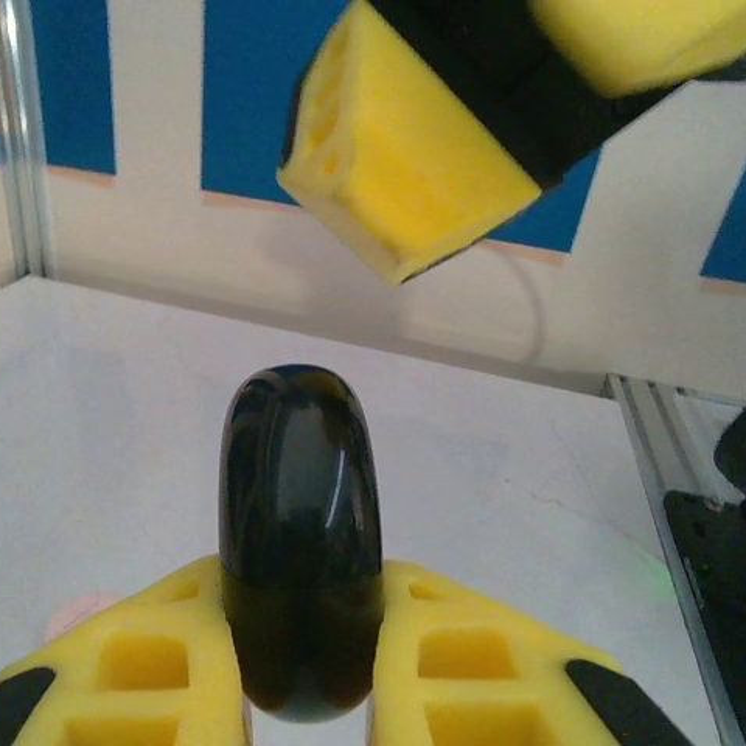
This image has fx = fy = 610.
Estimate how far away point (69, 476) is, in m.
0.455
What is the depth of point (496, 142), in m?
0.136
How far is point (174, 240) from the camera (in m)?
0.757
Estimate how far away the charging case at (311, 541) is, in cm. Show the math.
Real size ≈ 1.9 cm
Edge pixels: (219, 545), (379, 539)
Apparent size = √((379 − 219)² + (545 − 539)²) = 160 px
Depth = focal length × real size / apparent size = 610 × 1.9 / 160 = 7.2 cm
